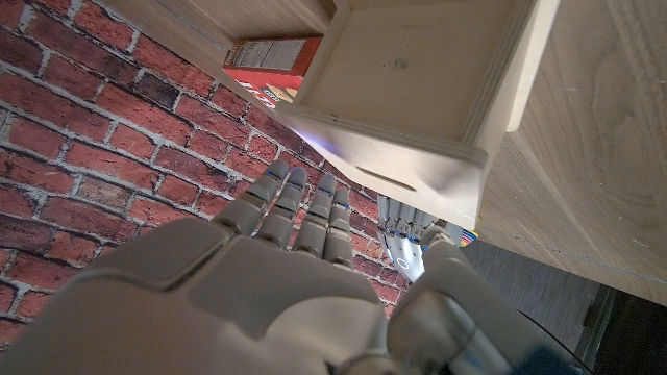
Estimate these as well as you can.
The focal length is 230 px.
<question>What distance separates the point at (x=576, y=151) from the camera? [cm] Roughly is fine. Don't use digits.</question>
<answer>twenty-three centimetres</answer>
<question>What distance separates the point at (x=178, y=199) from the camera? [cm] Roughly is fine. Don't use digits.</question>
<answer>sixty-nine centimetres</answer>
<question>What distance separates the point at (x=101, y=33) from the camera? [cm] Roughly is fine. Don't use digits.</question>
<answer>fifty-six centimetres</answer>
